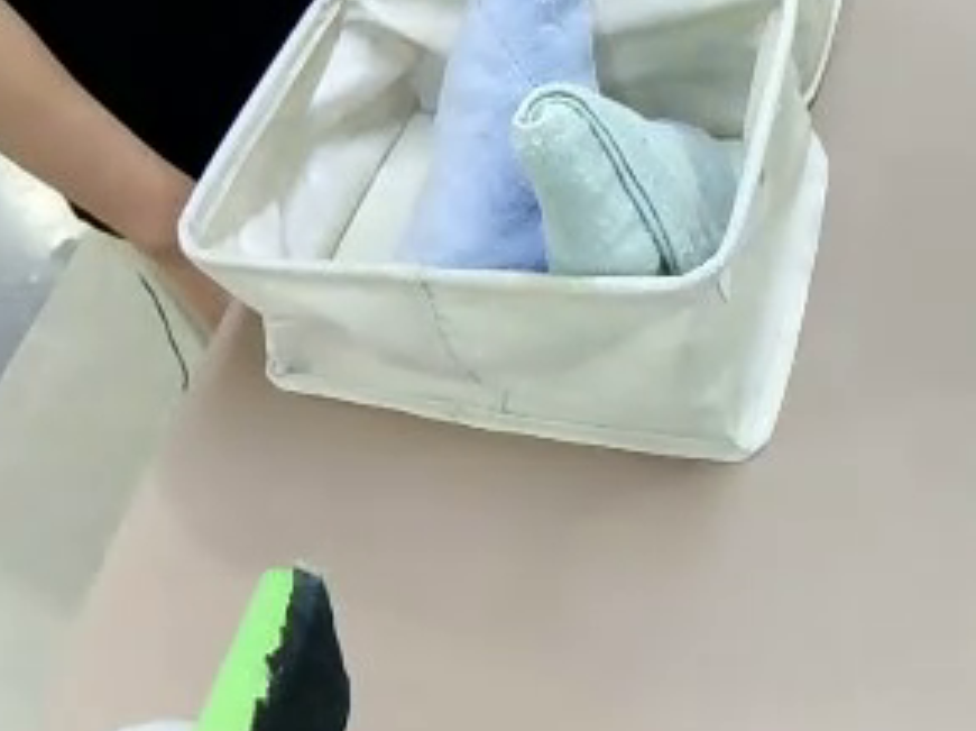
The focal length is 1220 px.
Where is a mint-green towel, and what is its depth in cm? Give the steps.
Position in the image: (637, 190)
Opposite edges: (625, 106), (625, 274)
Size in the image = 274 - 106 = 168 px
Actual size ~ 7.1 cm
Distance from the camera = focal length * actual size / size in the image = 1220 * 7.1 / 168 = 51.6 cm
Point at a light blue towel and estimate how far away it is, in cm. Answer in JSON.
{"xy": [526, 21], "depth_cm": 57.8}
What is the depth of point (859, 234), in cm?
66.1
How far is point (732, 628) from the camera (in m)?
0.534
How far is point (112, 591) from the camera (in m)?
0.583
